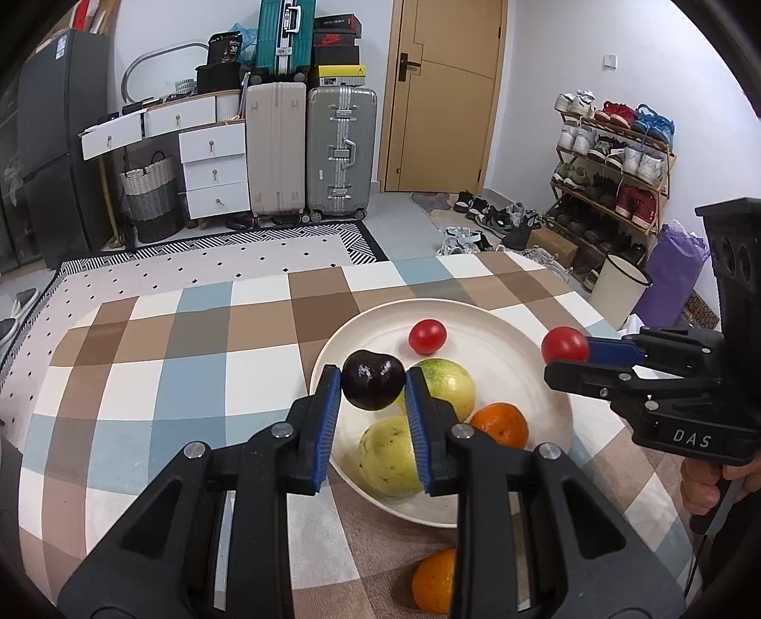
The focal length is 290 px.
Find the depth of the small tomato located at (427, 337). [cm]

22.9

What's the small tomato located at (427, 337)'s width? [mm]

32

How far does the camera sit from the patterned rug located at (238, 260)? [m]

1.175

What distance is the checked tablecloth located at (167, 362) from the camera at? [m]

0.209

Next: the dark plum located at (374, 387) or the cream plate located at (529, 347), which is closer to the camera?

dark plum

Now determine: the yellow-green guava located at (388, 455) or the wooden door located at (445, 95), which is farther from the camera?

wooden door

